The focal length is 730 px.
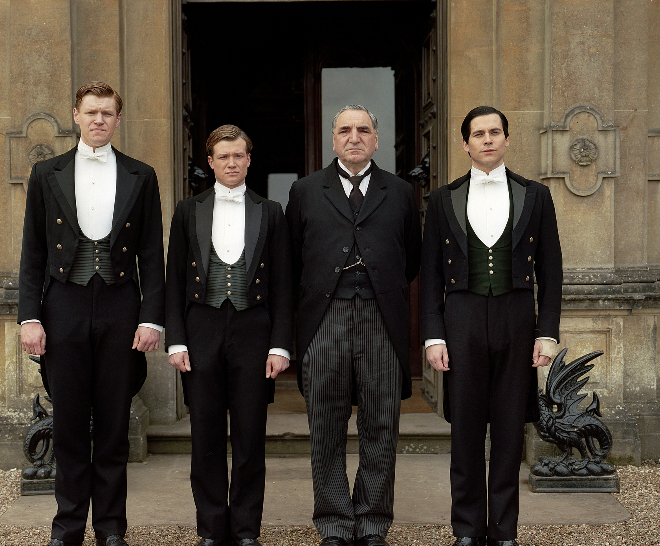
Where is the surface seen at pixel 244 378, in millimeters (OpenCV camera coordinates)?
(-410, 503, 3505)

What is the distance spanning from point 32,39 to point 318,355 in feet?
10.3

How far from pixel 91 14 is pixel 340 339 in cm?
322

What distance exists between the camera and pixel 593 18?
5045 mm

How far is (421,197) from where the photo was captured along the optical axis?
6603 mm

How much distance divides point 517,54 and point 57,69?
3208mm

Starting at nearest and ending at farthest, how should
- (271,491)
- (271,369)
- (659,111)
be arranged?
(271,369), (271,491), (659,111)

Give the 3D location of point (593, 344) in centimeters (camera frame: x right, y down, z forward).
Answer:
(181, 49, 510)

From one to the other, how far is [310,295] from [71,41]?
9.16ft

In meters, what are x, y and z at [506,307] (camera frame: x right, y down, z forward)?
(0.83, 0.16, 3.50)

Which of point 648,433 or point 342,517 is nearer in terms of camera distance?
point 342,517

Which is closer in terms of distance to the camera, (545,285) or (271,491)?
(545,285)

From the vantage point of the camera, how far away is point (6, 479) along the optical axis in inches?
190

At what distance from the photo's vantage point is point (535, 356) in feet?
11.6

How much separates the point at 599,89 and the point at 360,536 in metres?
3.39

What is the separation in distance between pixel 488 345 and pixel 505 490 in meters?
0.69

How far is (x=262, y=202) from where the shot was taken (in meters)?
3.62

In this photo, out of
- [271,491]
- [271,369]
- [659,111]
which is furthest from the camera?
[659,111]

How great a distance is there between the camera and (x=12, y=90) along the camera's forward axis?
4.97m

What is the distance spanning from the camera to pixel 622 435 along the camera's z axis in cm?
505

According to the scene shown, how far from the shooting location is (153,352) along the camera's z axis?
5.42 m

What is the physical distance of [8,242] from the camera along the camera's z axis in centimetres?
514

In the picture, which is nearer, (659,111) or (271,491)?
(271,491)
